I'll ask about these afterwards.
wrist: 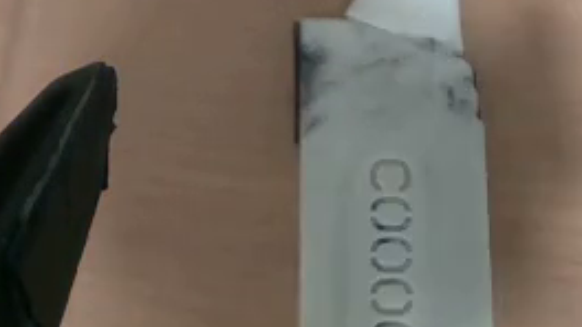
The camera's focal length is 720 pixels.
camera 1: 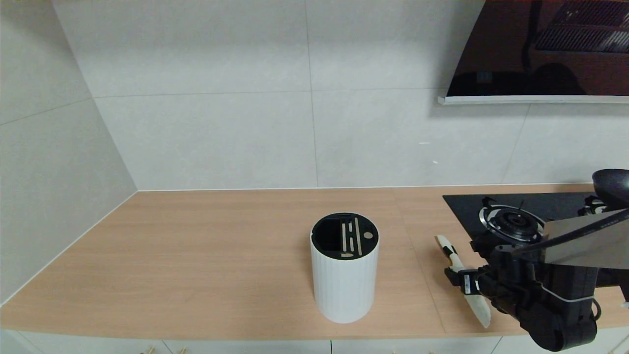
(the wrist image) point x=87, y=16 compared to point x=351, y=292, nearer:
point x=351, y=292
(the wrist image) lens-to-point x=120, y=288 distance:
15.6 cm
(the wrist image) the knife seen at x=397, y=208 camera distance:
15.1 cm
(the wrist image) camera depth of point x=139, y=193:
16.2 cm
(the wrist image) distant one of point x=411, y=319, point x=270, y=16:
point x=270, y=16
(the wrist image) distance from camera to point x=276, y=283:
15.5 cm
